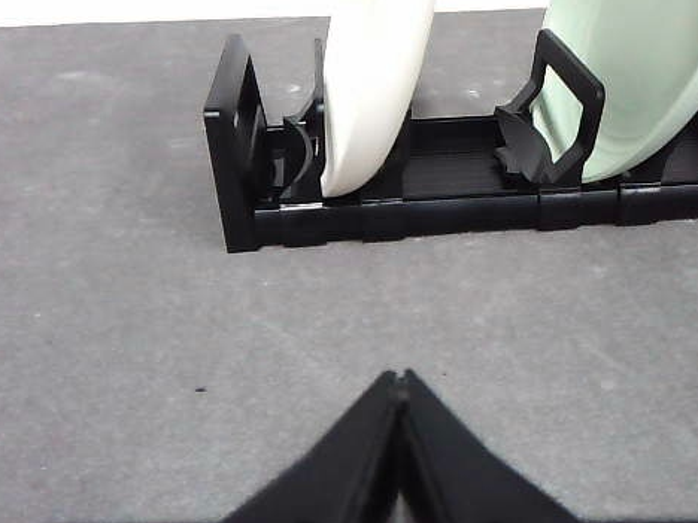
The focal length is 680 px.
[request] Work out how far pixel (287, 240) is from the camera's viewpoint.
[reply] 36.4 centimeters, roughly.
[request] Say the depth of pixel (103, 349).
[reply] Maybe 30.7 centimeters.
[request] Tell me how far into the scene pixel (509, 312) sits, measured from the camera.
[reply] Approximately 31.3 centimeters.
[request] If you measured straight from pixel (616, 251) to pixel (509, 312) with a ruler, what would you get?
[reply] About 8.1 centimeters apart.
